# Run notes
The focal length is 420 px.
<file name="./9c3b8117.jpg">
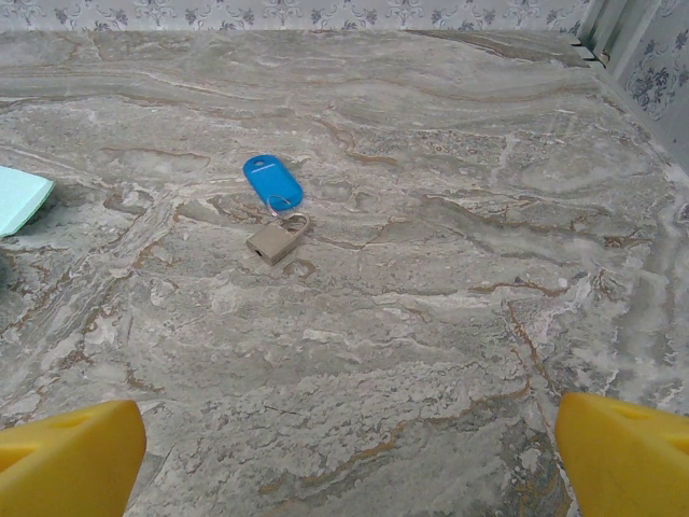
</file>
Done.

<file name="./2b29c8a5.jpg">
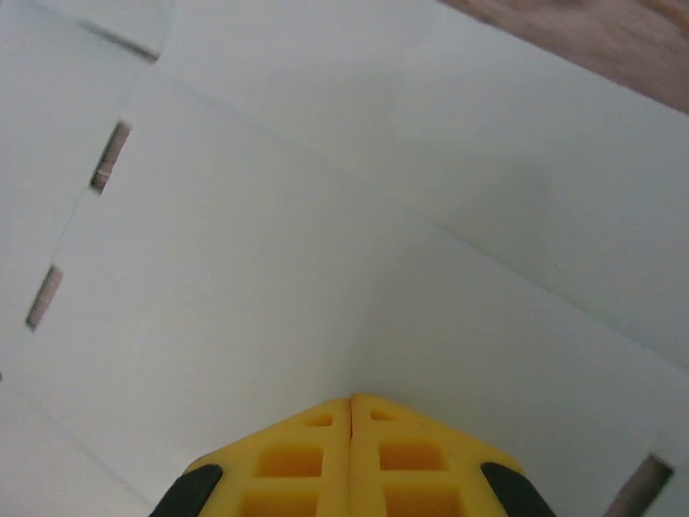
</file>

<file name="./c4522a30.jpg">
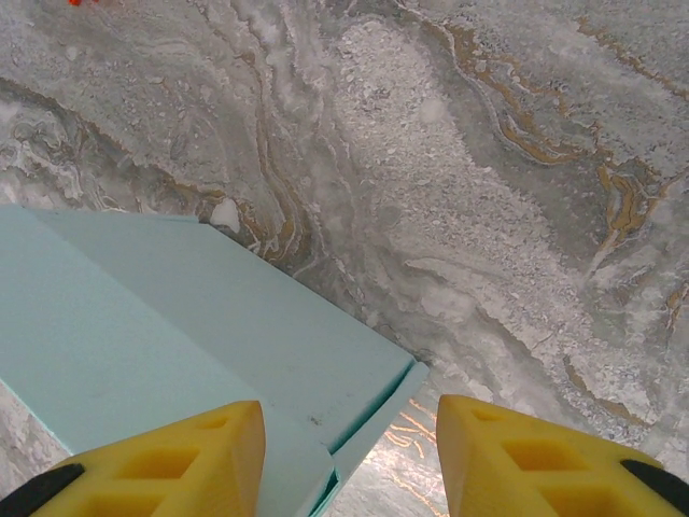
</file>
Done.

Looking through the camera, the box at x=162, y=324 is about 5.3 inches away.
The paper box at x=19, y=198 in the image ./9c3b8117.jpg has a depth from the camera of 8.4 inches.
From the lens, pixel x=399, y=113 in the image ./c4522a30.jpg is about 8.2 inches away.
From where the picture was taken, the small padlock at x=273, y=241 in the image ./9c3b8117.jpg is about 8.0 inches away.
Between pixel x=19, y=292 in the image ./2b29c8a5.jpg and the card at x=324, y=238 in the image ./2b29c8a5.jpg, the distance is 3.7 inches.
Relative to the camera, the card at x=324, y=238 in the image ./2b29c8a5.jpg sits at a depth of 3.9 inches.
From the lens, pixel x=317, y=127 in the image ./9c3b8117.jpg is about 10.7 inches away.
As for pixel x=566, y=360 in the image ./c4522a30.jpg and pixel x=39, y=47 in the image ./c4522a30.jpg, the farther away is pixel x=39, y=47 in the image ./c4522a30.jpg.
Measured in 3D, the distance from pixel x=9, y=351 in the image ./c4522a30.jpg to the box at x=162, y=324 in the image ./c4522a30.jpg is 1.5 inches.
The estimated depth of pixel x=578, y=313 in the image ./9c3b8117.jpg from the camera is 7.3 inches.
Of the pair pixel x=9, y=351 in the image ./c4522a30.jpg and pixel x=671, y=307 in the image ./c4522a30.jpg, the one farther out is pixel x=671, y=307 in the image ./c4522a30.jpg.
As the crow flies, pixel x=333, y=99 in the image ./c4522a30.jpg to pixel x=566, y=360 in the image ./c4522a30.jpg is 6.6 inches.
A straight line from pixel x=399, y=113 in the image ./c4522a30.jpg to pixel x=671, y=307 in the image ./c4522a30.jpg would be 5.7 inches long.
